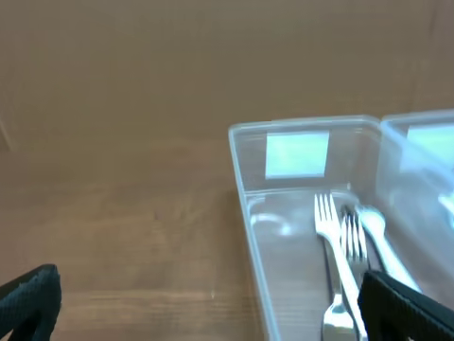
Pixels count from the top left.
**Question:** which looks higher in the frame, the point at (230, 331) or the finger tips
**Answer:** the finger tips

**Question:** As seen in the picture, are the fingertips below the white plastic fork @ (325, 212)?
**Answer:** yes

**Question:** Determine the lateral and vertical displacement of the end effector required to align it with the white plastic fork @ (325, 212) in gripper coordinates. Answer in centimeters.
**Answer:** right 14.1, down 14.0

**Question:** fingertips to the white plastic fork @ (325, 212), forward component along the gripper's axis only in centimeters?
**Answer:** 24.7

